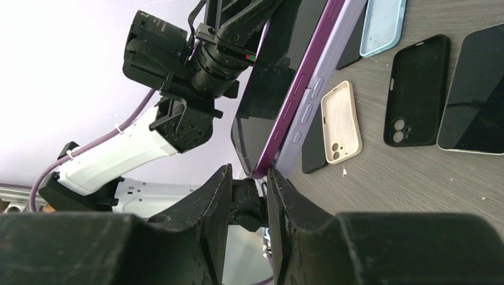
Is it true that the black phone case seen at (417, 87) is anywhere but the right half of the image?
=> no
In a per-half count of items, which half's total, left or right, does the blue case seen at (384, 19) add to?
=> right
